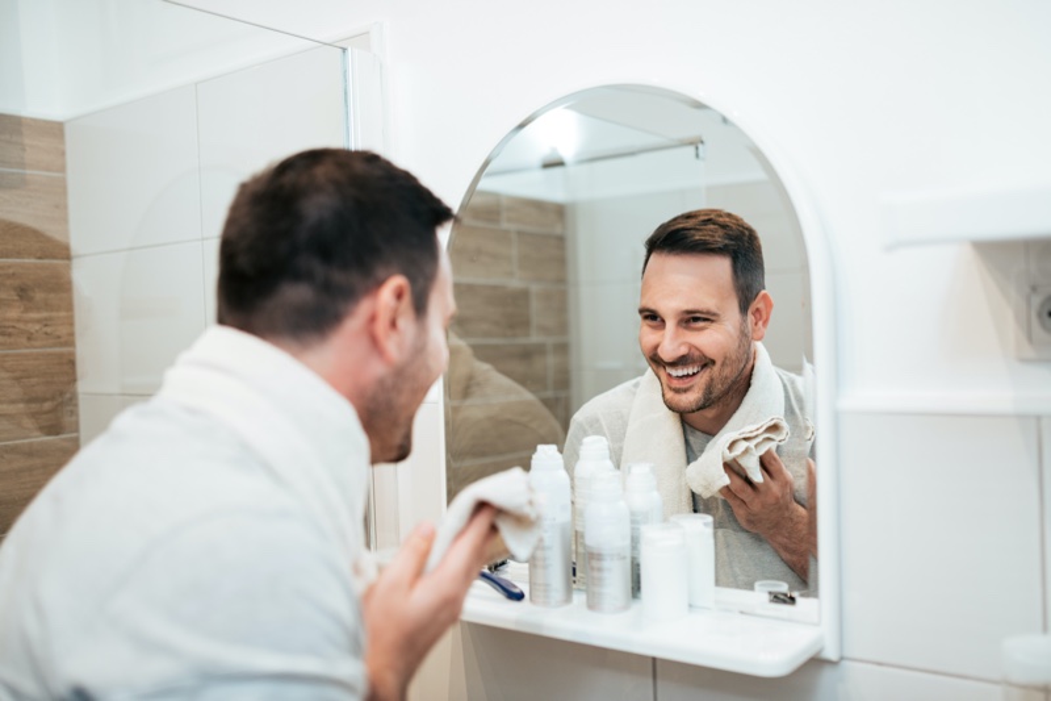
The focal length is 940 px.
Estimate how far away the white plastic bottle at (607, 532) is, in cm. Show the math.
Edges: (606, 470), (608, 613)
True size: about 17.8 cm
Apparent size = sqrt((608 - 606)^2 + (613 - 470)^2) = 143 px
Distance = focal length * true size / apparent size = 940 * 17.8 / 143 = 117.0 cm
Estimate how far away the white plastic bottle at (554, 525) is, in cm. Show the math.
Edges: (548, 445), (550, 607)
True size: about 21.1 cm
Apparent size = sqrt((550 - 548)^2 + (607 - 445)^2) = 162 px
Distance = focal length * true size / apparent size = 940 * 21.1 / 162 = 122.4 cm
